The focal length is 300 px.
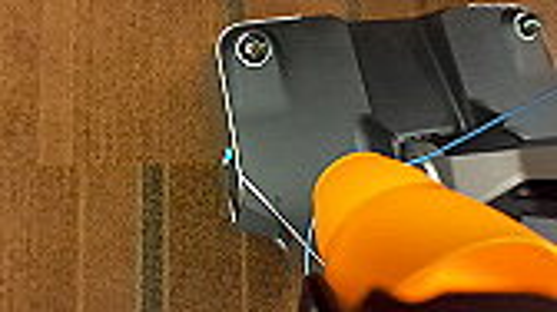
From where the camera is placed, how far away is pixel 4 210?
0.617 metres

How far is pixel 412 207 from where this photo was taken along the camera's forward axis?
0.397 ft

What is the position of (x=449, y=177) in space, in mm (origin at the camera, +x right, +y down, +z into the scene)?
(193, 24, 340)

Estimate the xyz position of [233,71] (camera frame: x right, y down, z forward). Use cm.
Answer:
(-6.7, -12.8, 45.4)

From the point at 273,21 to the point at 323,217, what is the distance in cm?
40.9

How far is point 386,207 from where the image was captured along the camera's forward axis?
13.0cm

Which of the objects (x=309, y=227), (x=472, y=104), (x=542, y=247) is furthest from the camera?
(x=472, y=104)

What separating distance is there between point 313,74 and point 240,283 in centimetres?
50.8

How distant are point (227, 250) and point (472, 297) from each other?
0.670 meters

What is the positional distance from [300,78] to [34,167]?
0.584 meters

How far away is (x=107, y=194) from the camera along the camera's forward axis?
65.4 cm

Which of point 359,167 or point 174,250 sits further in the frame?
point 174,250

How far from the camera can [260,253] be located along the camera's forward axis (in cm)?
71.6

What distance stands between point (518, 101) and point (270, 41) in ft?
1.476

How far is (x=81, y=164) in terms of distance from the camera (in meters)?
0.644

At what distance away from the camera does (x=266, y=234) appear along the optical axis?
450mm

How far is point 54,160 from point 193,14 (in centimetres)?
44.1

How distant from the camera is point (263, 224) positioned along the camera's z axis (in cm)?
43.8

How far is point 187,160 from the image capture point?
684mm

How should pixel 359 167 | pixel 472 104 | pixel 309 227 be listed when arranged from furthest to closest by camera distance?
pixel 472 104, pixel 309 227, pixel 359 167

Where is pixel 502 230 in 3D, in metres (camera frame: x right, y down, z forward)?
(0.070, 0.023, 0.094)

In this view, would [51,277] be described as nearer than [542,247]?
No

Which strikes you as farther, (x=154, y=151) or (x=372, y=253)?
(x=154, y=151)
